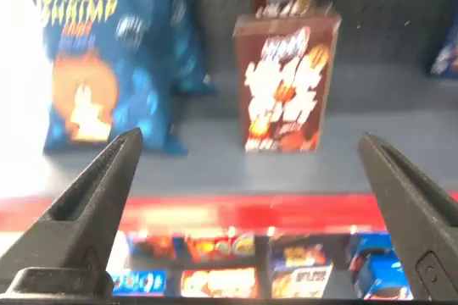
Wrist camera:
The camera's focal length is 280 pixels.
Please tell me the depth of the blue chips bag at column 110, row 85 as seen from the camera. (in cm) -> Around 31.1 cm.
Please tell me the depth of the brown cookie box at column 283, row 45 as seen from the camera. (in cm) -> Around 25.8 cm.
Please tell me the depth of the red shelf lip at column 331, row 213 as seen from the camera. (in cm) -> Around 30.1 cm.
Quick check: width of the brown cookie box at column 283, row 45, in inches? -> About 3.6 in.
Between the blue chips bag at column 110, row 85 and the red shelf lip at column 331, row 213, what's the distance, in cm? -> About 28.2 cm apart.
